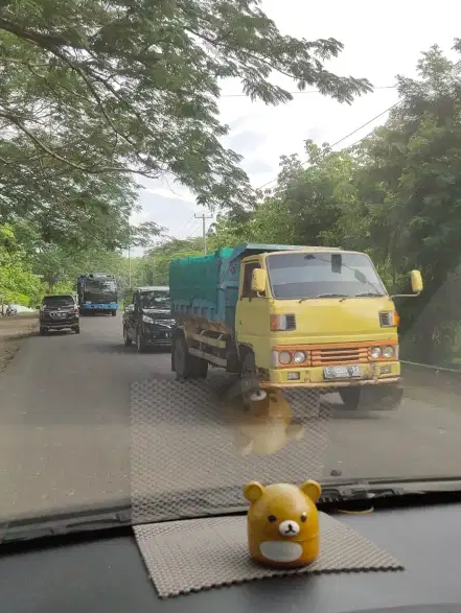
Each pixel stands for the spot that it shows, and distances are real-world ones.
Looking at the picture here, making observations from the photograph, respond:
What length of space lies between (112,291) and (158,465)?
25931 mm

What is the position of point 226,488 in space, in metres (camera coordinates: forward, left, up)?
(3.57, 0.02, -0.89)

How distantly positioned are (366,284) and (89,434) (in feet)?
12.8

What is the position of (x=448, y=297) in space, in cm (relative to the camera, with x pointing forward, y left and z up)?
(1309, -384, 16)

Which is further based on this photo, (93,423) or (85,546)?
(93,423)

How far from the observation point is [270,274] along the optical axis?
9269 mm

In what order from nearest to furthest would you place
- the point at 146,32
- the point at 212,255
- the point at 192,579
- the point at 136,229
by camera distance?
the point at 192,579 < the point at 146,32 < the point at 212,255 < the point at 136,229

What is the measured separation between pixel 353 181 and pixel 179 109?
3.99 metres

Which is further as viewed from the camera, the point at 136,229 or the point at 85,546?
the point at 136,229

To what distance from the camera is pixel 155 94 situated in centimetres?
1065

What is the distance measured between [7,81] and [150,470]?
1169 centimetres

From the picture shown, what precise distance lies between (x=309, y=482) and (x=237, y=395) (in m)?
5.87

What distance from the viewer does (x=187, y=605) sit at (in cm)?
235

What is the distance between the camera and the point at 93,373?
1493 centimetres

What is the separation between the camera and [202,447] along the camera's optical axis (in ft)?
18.8

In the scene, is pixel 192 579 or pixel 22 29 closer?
pixel 192 579

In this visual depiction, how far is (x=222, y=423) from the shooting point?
700 cm

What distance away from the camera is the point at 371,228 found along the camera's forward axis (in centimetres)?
1249

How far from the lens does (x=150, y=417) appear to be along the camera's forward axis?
5180 mm

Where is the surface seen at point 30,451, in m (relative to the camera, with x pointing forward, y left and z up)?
(7.44, 2.04, -1.49)

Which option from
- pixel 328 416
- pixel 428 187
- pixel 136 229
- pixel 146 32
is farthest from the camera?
pixel 136 229

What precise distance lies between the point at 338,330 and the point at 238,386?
1.36 metres

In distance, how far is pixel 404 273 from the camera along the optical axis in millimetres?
11962
